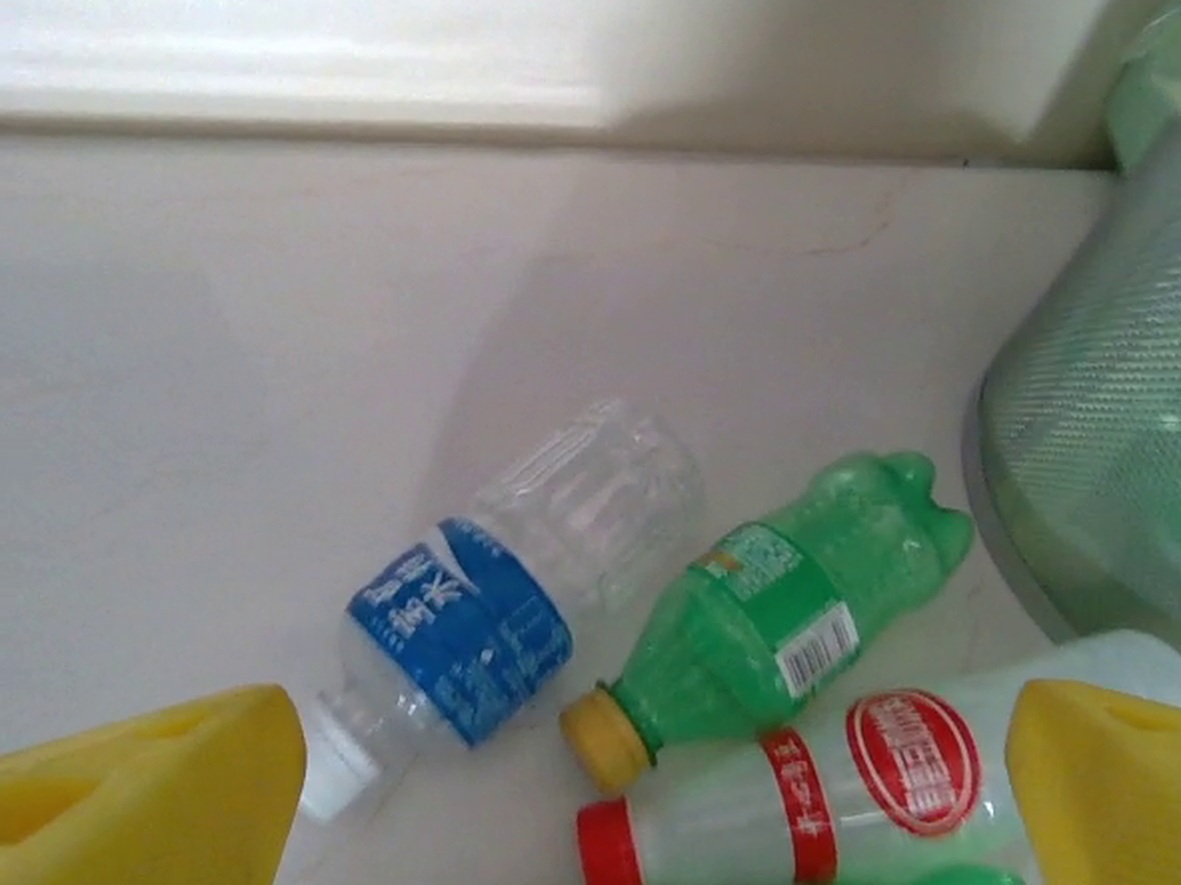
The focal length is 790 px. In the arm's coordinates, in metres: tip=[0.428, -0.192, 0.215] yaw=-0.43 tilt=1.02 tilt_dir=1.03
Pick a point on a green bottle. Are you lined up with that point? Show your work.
Green bottle: at (780, 604)
Where the gripper would land if it went straight down: (558, 850)
Gap right in the image ≈ 0.064 m
Gap up in the image ≈ 0.065 m
Image right, in the arm's axes = (cos(yaw), sin(yaw)) = (cos(-0.43), sin(-0.43)) = (0.909, -0.417)
Image up, in the arm's axes = (-sin(yaw), cos(yaw)) = (0.417, 0.909)
Move = gap right × image right + gap up × image up = 0.064 × (0.909, -0.417) + 0.065 × (0.417, 0.909) = (0.085, 0.032) m
Target = tip + move = (0.428, -0.192) + (0.085, 0.032) = (0.513, -0.160) m
Length of the move = √(0.085² + 0.032²) = 0.091 m
Lined up (within 0.02 m)? 0.091 ≥ 0.02, so no
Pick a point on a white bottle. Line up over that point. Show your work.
White bottle: at (862, 784)
Where the gripper would land if it went straight down: (558, 850)
Gap right in the image ≈ 0.087 m
Gap up in the image ≈ 0.015 m
Image right, in the arm's axes = (cos(yaw), sin(yaw)) = (cos(-0.43), sin(-0.43)) = (0.909, -0.417)
Image up, in the arm's axes = (-sin(yaw), cos(yaw)) = (0.417, 0.909)
Move = gap right × image right + gap up × image up = 0.087 × (0.909, -0.417) + 0.015 × (0.417, 0.909) = (0.085, -0.023) m
Target = tip + move = (0.428, -0.192) + (0.085, -0.023) = (0.513, -0.215) m
Length of the move = √(0.085² + (-0.023)²) = 0.088 m
Lined up before the move (within 0.02 m)? 0.088 ≥ 0.02, so no
